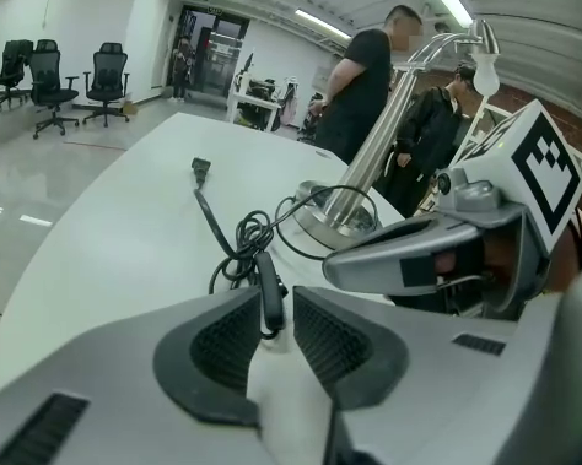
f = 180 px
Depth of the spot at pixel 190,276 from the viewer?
14.5 centimetres
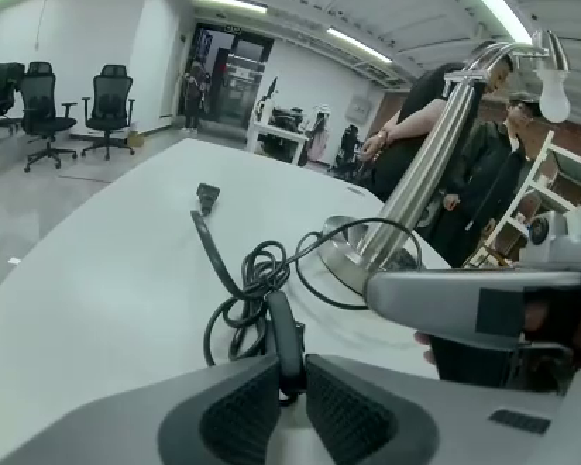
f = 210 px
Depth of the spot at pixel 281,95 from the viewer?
432.0 centimetres
